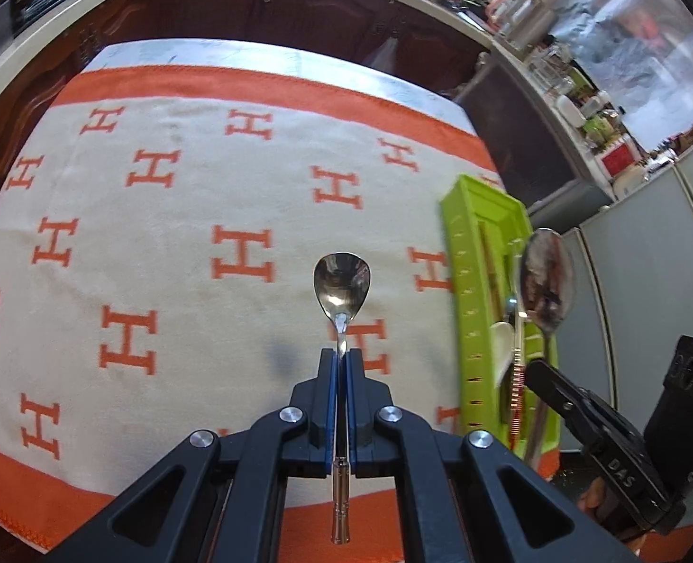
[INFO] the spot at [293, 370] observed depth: 19.5 centimeters
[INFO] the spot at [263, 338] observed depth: 19.5 centimeters
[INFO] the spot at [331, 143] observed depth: 28.5 centimeters
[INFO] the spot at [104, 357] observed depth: 14.3 centimeters
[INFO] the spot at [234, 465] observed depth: 6.2 centimeters
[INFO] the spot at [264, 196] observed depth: 23.4 centimeters
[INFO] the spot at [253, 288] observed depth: 20.5 centimeters
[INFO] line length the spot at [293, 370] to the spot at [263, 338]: 3.1 centimeters
